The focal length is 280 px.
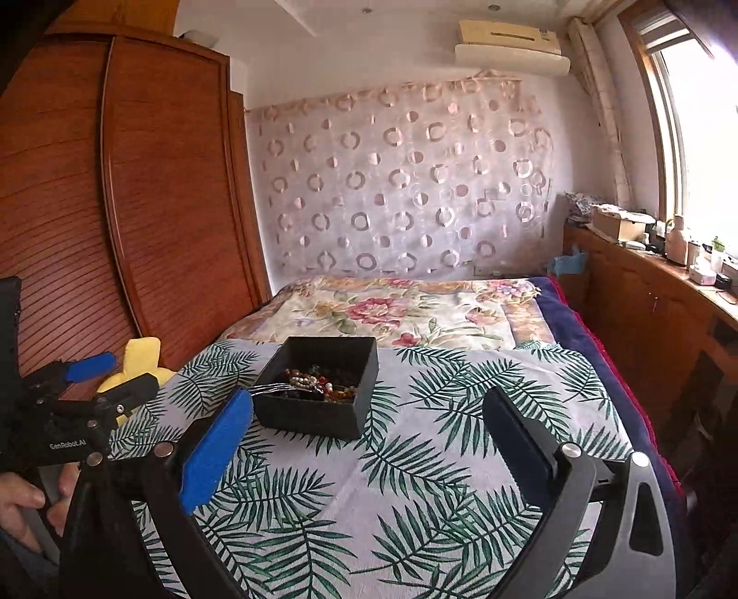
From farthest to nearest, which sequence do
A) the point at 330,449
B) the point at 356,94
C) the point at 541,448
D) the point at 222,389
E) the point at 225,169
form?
1. the point at 356,94
2. the point at 225,169
3. the point at 222,389
4. the point at 330,449
5. the point at 541,448

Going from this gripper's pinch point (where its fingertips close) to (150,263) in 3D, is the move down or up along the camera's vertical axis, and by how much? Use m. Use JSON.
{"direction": "up", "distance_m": 0.205}

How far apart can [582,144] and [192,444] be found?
251.8 centimetres

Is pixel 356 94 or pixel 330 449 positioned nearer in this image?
pixel 330 449

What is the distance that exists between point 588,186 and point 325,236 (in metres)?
2.182

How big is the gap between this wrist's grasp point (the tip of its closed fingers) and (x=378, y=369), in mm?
277

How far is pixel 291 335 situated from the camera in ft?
3.516

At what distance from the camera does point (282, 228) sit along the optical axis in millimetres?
2250

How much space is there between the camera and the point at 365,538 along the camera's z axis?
0.588ft

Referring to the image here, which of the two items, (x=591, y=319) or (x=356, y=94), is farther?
(x=356, y=94)

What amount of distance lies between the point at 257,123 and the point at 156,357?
2.173 metres

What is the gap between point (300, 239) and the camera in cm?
226.3

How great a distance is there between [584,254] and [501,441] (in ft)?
6.389

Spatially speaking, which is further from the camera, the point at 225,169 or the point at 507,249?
the point at 507,249

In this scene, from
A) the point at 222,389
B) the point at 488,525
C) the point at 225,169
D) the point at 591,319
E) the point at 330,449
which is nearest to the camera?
the point at 488,525

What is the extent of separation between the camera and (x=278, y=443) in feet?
0.943

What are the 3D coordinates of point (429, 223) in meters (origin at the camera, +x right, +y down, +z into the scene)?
(0.454, -0.646, 2.004)

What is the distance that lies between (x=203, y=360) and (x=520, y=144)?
2197 mm

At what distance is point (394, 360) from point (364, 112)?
79.67 inches

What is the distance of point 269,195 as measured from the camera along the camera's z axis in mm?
2144

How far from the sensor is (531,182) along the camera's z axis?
1661 mm

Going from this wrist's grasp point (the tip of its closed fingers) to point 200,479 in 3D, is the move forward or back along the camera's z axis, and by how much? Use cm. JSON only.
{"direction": "back", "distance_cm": 6.8}

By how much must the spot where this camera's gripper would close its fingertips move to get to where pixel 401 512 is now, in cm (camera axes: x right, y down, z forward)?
(2.8, 13.8, 7.1)

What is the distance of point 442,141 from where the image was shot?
171.4cm

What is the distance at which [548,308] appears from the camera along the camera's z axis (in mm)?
1049

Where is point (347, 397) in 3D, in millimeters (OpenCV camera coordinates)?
(-23, 97, 307)

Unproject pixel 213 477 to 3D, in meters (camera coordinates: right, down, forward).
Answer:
(-0.049, 0.053, 0.069)
